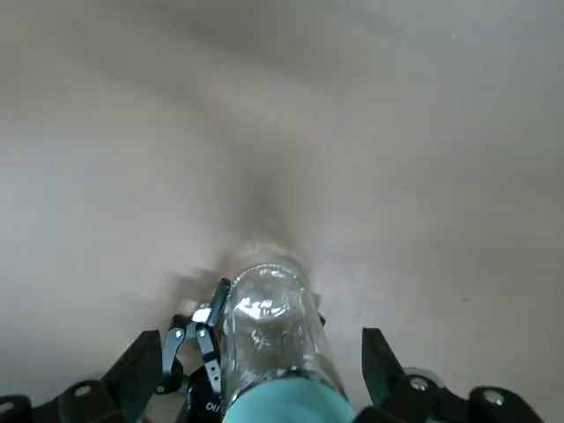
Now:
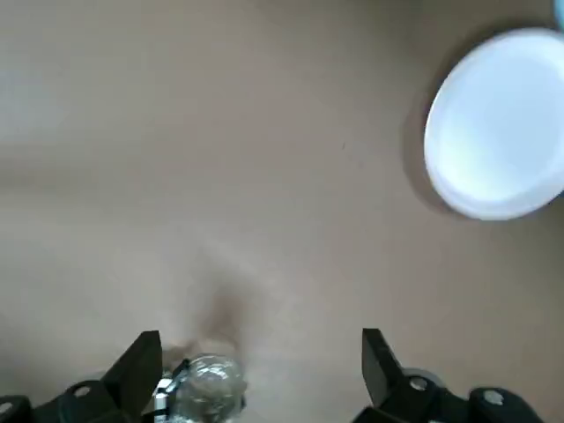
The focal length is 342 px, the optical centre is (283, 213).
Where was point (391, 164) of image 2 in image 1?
out of view
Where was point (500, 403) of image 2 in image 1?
on the gripper
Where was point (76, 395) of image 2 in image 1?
on the gripper
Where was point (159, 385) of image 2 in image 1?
[196, 319]
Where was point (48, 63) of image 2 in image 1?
out of view
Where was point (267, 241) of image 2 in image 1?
[278, 70]
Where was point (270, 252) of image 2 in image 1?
[287, 84]
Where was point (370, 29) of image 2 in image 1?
out of view
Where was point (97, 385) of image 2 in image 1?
on the gripper
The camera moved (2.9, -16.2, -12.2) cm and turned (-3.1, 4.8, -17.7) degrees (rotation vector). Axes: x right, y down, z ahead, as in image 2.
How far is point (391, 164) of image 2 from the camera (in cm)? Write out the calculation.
In image 1: out of view, so can't triangulate
Depth by eye ≈ 37.1 cm
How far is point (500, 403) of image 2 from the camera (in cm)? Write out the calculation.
In image 1: it moves with the camera, so can't triangulate
Depth by eye ≈ 8.8 cm
